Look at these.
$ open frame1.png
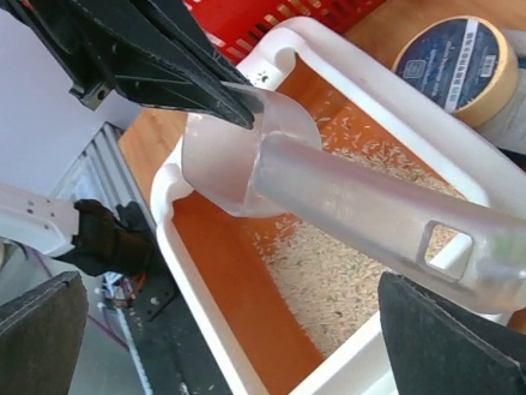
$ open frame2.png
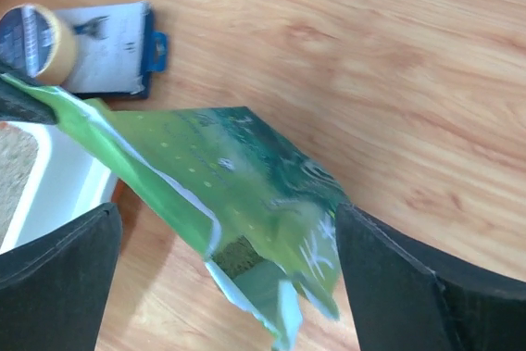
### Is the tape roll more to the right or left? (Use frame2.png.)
left

